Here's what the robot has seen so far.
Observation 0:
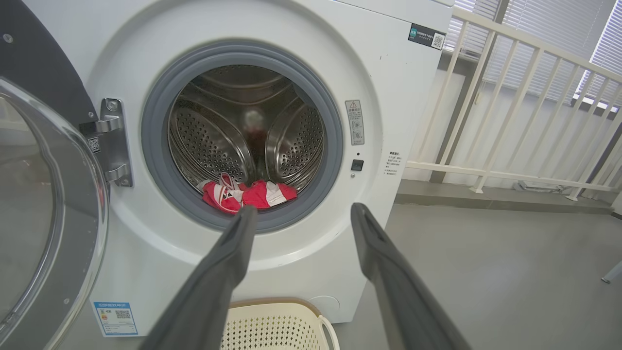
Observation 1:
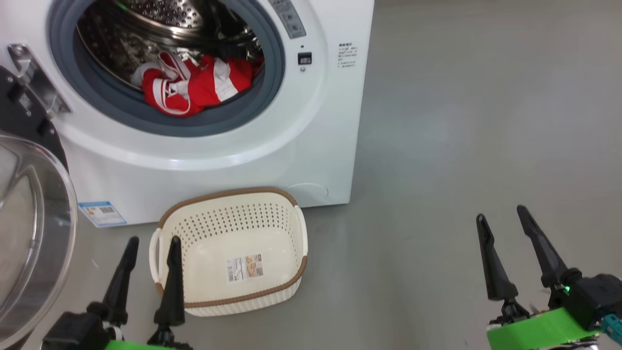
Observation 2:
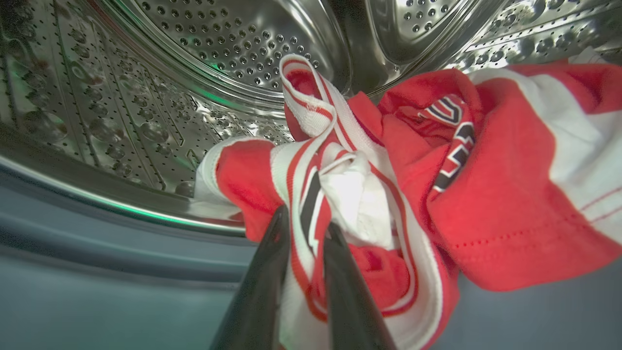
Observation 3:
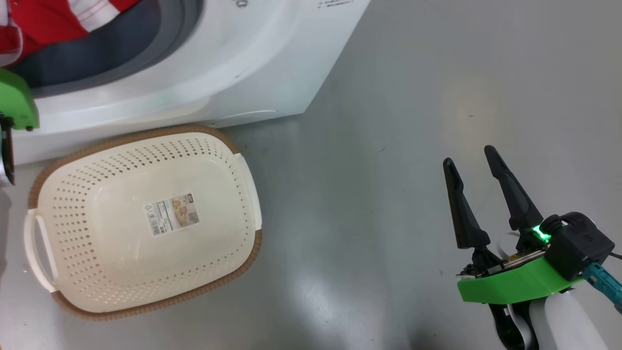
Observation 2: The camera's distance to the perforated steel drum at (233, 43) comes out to 13.1 in.
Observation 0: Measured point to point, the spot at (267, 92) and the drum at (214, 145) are 9.8 in apart.
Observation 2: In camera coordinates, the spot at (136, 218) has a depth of 4.8 in.
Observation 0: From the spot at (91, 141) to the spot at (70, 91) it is 2.7 in.
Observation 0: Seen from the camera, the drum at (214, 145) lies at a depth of 30.6 in.
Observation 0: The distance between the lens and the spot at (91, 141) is 12.1 in.
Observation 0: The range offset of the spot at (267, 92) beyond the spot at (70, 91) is 17.9 in.
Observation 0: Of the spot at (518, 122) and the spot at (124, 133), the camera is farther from the spot at (518, 122).
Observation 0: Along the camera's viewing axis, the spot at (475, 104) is 63.5 in out.
